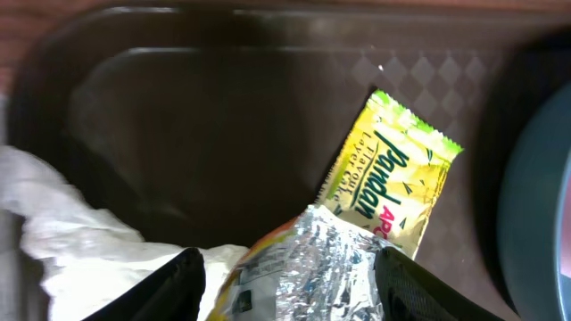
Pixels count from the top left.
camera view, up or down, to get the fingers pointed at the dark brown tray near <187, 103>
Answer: up
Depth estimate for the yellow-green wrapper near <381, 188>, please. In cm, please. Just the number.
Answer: 14.8
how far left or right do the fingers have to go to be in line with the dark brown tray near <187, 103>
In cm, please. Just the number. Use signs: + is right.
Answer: -4.5
